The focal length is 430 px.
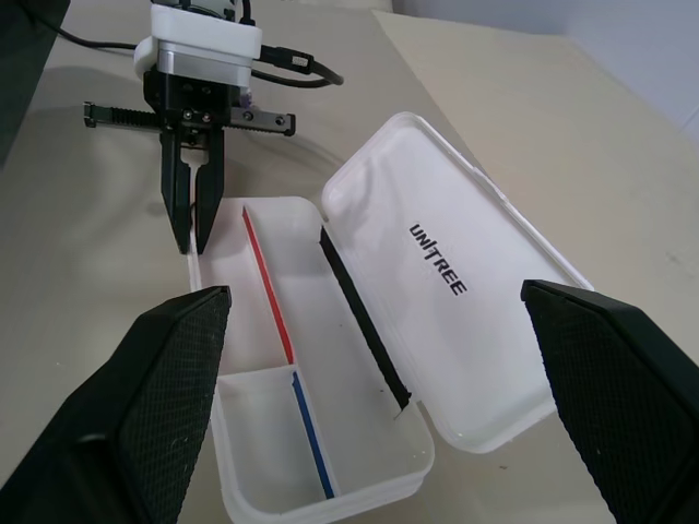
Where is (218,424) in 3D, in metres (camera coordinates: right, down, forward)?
(-0.055, 0.072, 0.190)

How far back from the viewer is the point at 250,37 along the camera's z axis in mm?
200

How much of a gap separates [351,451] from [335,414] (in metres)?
0.019

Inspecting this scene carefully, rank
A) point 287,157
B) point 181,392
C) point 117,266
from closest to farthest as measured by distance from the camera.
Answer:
point 181,392 → point 117,266 → point 287,157

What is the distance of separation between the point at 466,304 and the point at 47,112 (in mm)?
327

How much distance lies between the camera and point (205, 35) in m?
0.194

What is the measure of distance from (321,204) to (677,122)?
0.505 metres

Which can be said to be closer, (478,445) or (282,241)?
(478,445)

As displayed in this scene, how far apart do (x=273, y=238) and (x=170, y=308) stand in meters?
0.210

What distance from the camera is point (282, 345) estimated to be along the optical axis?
9.23 inches

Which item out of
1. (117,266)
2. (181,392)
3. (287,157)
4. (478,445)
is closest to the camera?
(181,392)

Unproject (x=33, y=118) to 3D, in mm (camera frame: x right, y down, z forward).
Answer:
(-225, -104, 308)

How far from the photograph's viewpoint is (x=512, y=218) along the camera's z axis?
0.200 m

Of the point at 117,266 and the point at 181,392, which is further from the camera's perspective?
the point at 117,266

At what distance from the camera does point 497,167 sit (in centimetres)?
39.7

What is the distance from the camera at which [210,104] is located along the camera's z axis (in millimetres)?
229

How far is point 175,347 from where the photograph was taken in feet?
0.233

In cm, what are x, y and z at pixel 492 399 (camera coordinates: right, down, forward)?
(6.2, 5.8, 18.0)

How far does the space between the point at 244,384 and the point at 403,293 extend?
0.308ft

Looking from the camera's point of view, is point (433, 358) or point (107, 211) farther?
point (107, 211)

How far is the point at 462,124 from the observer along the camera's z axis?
16.94 inches

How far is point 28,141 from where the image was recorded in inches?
11.53

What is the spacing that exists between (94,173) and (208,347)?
253mm
